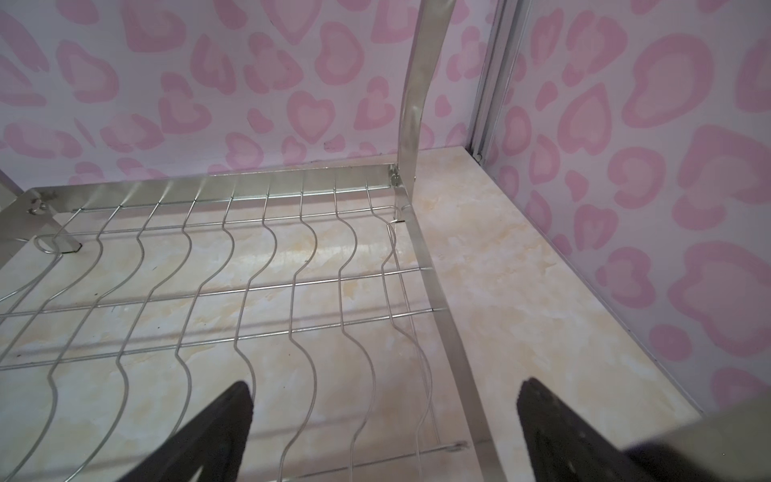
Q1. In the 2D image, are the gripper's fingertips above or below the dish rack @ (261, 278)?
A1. below

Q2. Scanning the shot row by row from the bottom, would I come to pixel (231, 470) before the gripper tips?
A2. yes

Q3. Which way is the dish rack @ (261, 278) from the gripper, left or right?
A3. left

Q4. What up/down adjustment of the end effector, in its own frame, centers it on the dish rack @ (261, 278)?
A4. down: 7.0 cm

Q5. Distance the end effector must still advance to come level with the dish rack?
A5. 17.3 cm

